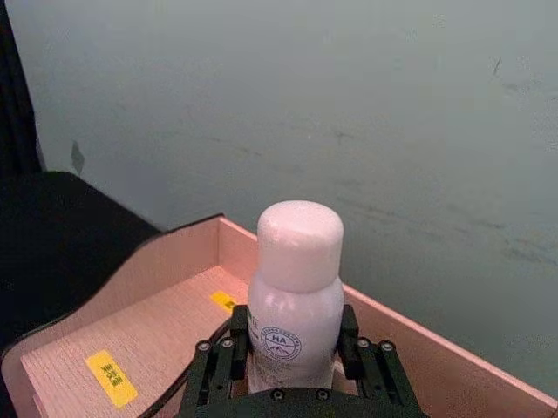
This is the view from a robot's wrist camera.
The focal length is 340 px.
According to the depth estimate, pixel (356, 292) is 24.2 centimetres from the camera.
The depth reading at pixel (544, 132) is 21.8 centimetres.
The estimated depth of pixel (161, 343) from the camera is 25.4 centimetres.
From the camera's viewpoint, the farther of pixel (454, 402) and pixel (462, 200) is pixel (462, 200).
